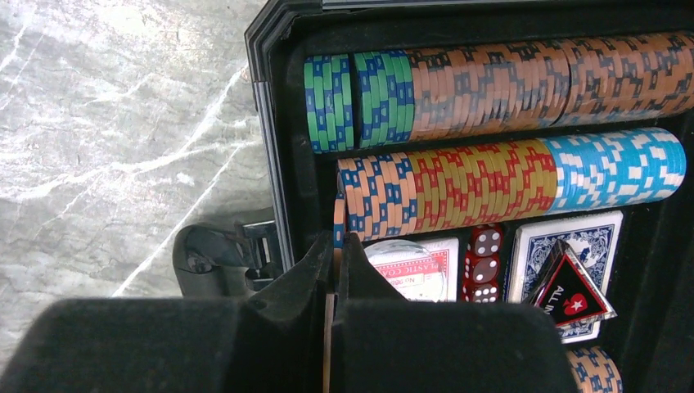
Is the distance from the camera to the case @ (274, 98) smaller than the distance from the camera to the triangular marker @ (569, 295)? Answer yes or no. yes
The red dice @ (483, 266) vs point (402, 327): is the first one farther from the camera? Answer yes or no. yes
Distance from camera: which is greater, the blue deck @ (540, 241) or the latch @ (221, 258)? the blue deck
Next, the distance between point (100, 88) and the blue deck @ (540, 241). No need to be exact. approximately 0.24 metres
How far apart are the latch @ (221, 258) and the red deck @ (430, 266) in real space, point to point? No need to be exact. approximately 0.10 metres
Depth reading at the red deck @ (430, 266)? No need to be exact. approximately 0.19 metres
For my depth test, please say which of point (19, 86) and point (47, 234) is the farther object. point (47, 234)
